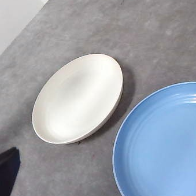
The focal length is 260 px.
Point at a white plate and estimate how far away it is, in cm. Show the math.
Position in the image: (78, 98)
Edge pixels: (40, 137), (116, 61)
Apparent size = √((116 - 40)² + (137 - 61)²) = 107 px
Physical size ≈ 19.5 cm
Depth = focal length × physical size / apparent size = 260 × 19.5 / 107 = 47.4 cm
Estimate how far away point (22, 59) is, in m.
0.71
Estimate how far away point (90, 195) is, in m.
0.38
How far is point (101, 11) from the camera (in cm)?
66.4
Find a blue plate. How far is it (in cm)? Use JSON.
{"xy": [191, 154], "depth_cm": 34.1}
